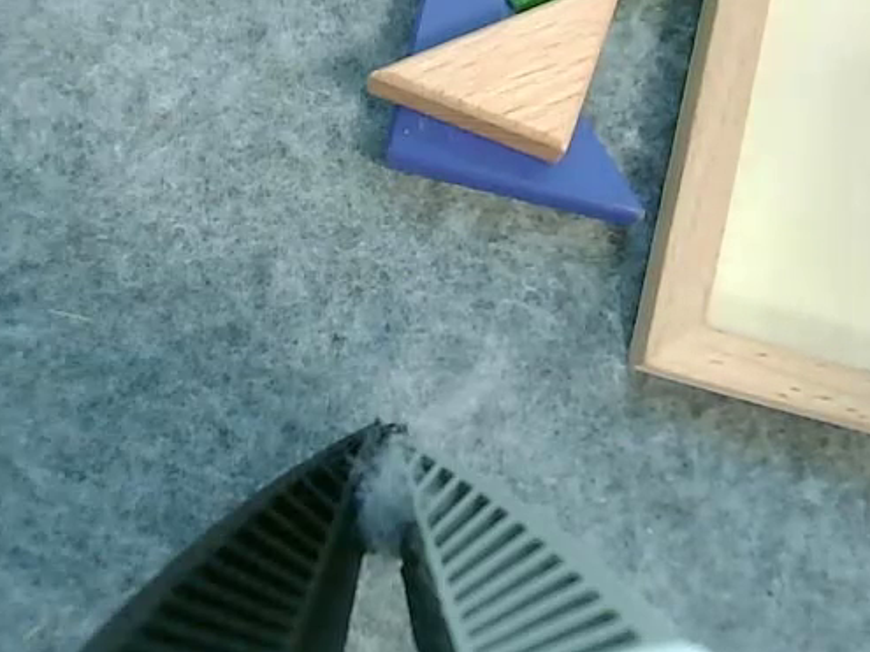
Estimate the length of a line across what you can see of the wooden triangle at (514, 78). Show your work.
Real size ≈ 2.4 cm
Edge pixels: (493, 25), (545, 158)
Apparent size = sqrt((545 - 493)^2 + (158 - 25)^2) = 143 px
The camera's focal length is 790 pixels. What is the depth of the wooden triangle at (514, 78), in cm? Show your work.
Distance from the camera = focal length * real size / apparent size = 790 * 2.4 / 143 = 13.3 cm
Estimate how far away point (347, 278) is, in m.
0.142
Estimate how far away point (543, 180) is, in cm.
13.8
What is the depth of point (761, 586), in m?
0.141
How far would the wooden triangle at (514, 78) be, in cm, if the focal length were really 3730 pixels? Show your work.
Distance from the camera = focal length * real size / apparent size = 3730 * 2.4 / 143 = 62.6 cm
